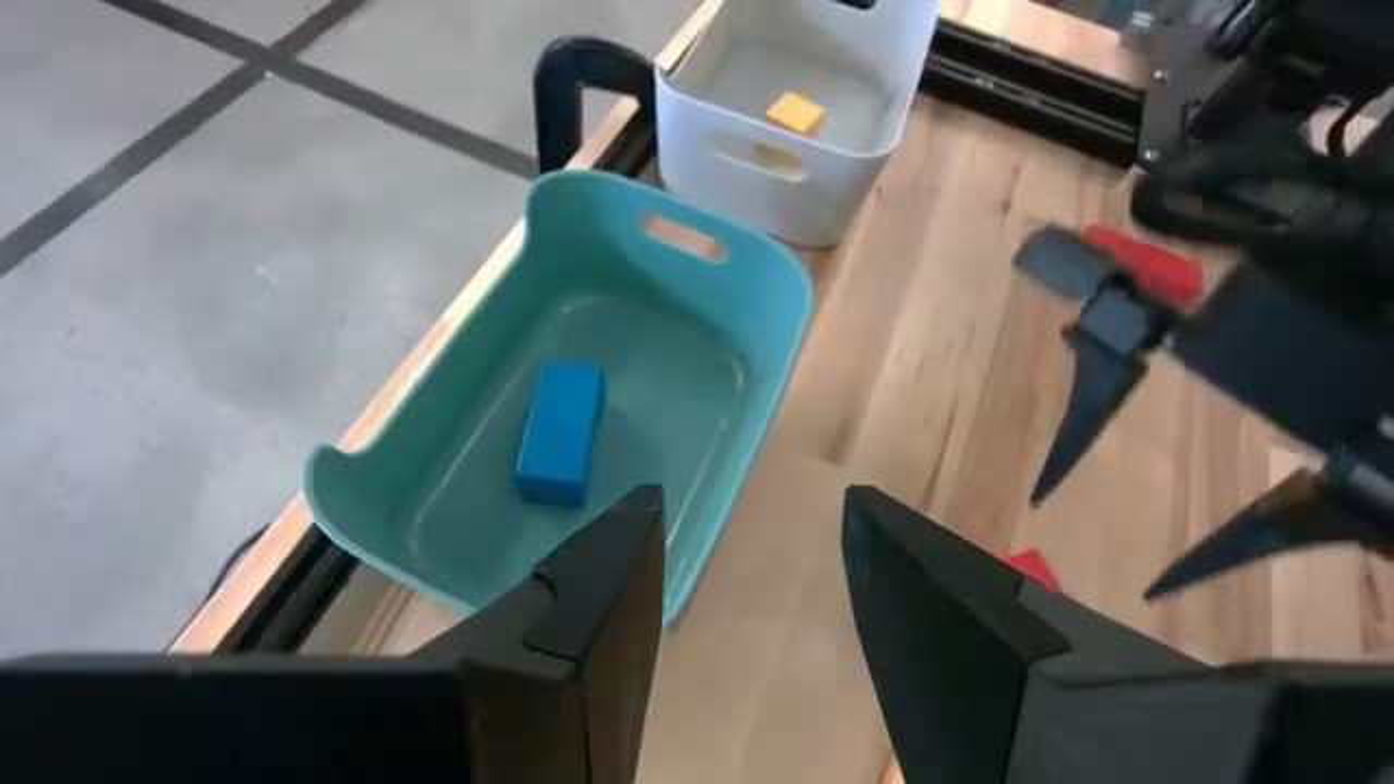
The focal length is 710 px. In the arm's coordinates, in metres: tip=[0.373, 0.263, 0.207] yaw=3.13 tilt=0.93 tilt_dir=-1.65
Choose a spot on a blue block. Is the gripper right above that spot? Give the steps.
Blue block: at (560, 430)
Going straight down, the gripper lands at: (679, 728)
Gap right in the image ~ -0.057 m
Gap up in the image ~ 0.115 m
Image right, in the arm's axes = (cos(yaw), sin(yaw)) = (cos(3.13), sin(3.13)) = (-1.000, 0.012)
Image up, in the arm's axes = (-sin(yaw), cos(yaw)) = (-0.012, -1.000)
Move = gap right * image right + gap up * image up = -0.057 * (-1.000, 0.012) + 0.115 * (-0.012, -1.000) = (0.056, -0.116) m
Target = tip + move = (0.373, 0.263) + (0.056, -0.116) = (0.429, 0.147) m
Distance to move = sqrt(0.056**2 + (-0.116)**2) = 0.129 m
Lined up (within 0.02 m)? 0.129 >= 0.02, so no
